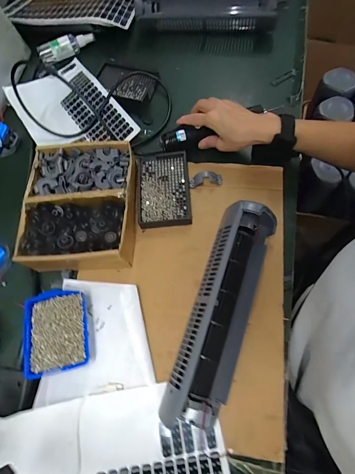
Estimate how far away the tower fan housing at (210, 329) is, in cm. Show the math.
Edge pixels: (260, 203), (187, 419)
True span ≈ 31.8 cm
Span in pixels = √((260 − 187)² + (419 − 203)²) = 228 px
Focal length ≈ 280 px
Distance from the camera = focal length × true span / span in pixels = 280 × 31.8 / 228 = 39.1 cm
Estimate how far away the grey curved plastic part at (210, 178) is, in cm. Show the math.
Edge pixels: (189, 182), (222, 178)
True span ≈ 5.8 cm
Span in pixels = √((222 − 189)² + (182 − 178)²) = 33 px
Distance from the camera = focal length × true span / span in pixels = 280 × 5.8 / 33 = 49.2 cm
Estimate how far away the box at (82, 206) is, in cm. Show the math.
Edge pixels: (74, 143), (74, 270)
True span ≈ 21.1 cm
Span in pixels = 270 − 143 = 127 px
Distance from the camera = focal length × true span / span in pixels = 280 × 21.1 / 127 = 46.5 cm
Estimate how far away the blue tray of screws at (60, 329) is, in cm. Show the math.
Edge pixels: (54, 289), (54, 372)
True span ≈ 11.9 cm
Span in pixels = 372 − 289 = 83 px
Distance from the camera = focal length × true span / span in pixels = 280 × 11.9 / 83 = 40.1 cm
